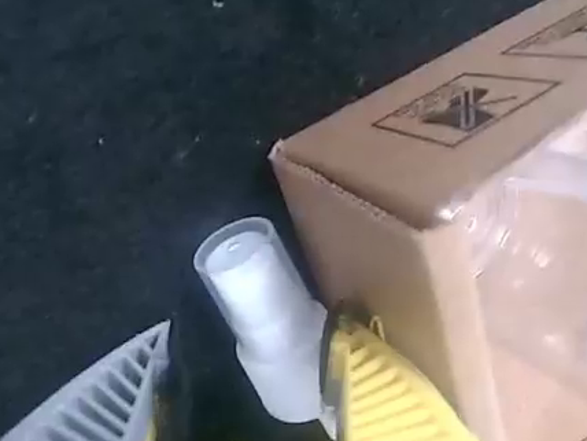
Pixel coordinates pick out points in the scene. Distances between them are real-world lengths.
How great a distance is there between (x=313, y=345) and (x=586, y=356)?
0.10m

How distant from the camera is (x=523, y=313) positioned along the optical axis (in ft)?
0.56

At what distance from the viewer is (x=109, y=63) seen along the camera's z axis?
0.11 m

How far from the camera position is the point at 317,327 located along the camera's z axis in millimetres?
127

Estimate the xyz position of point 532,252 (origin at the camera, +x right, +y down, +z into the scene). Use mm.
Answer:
(61, 8, 165)

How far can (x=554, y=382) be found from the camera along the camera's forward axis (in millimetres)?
189

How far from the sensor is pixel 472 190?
84 millimetres

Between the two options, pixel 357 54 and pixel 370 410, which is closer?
pixel 370 410

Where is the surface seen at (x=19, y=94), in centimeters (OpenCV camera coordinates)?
(-4.8, -2.2, 10.8)

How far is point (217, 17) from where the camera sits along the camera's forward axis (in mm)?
120

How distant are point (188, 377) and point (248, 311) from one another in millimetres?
30

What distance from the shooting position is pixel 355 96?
137mm

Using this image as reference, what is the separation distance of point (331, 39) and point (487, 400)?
76 mm

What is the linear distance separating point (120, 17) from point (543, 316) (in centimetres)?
13.3

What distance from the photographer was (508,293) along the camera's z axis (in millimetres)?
166

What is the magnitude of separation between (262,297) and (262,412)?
1.79 inches

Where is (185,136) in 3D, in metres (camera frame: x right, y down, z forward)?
(-0.021, -0.017, 0.123)

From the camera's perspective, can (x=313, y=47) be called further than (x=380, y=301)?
Yes

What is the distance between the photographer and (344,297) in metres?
0.12

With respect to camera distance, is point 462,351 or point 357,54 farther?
point 357,54

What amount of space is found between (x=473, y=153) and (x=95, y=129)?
0.220 feet
